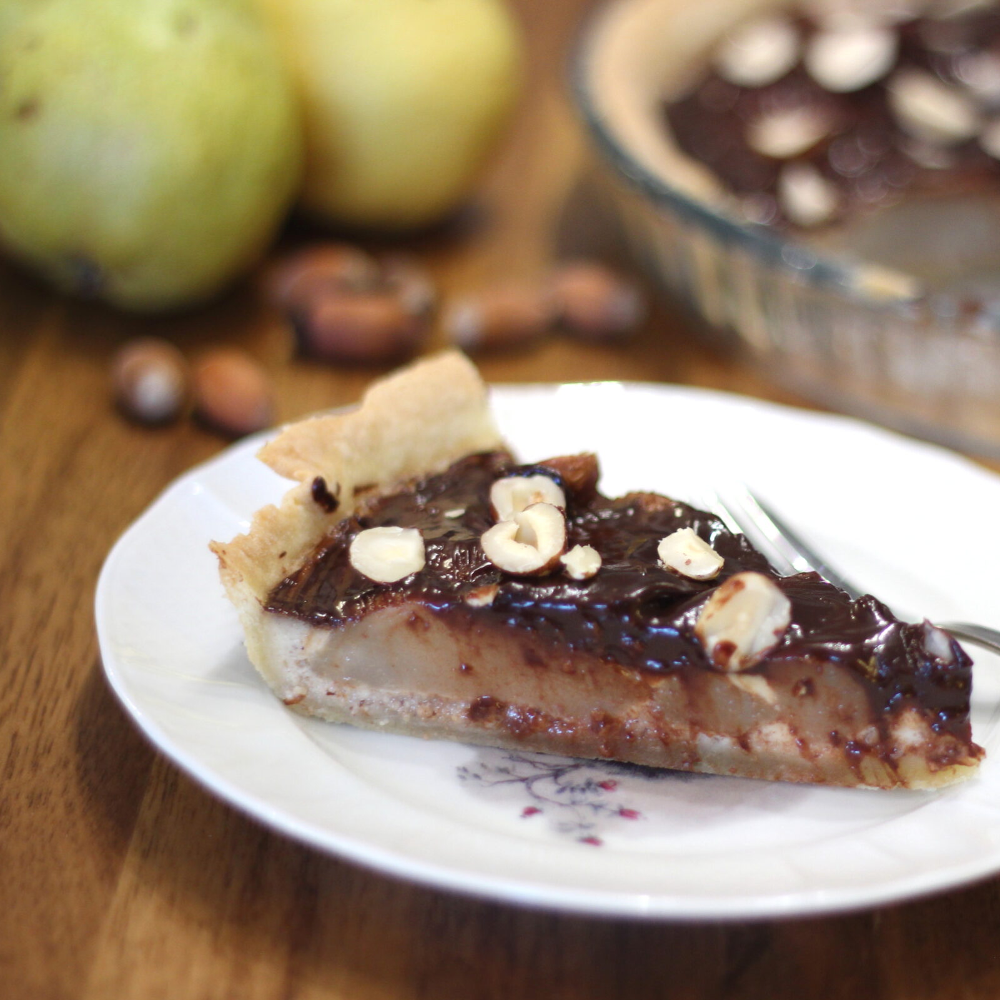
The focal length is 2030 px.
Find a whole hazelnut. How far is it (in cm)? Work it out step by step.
Position in the image: (360, 326)
Opposite edges: (295, 321), (427, 328)
Size in pixels = √((427 − 295)² + (328 − 321)²) = 132 px
Real size ≈ 3.2 cm
Distance = focal length × real size / size in pixels = 2030 × 3.2 / 132 = 49.2 cm
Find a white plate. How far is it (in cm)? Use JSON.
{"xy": [670, 816], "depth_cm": 34.4}
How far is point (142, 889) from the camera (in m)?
0.33
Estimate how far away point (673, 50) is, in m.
0.60
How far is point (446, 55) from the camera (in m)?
0.53
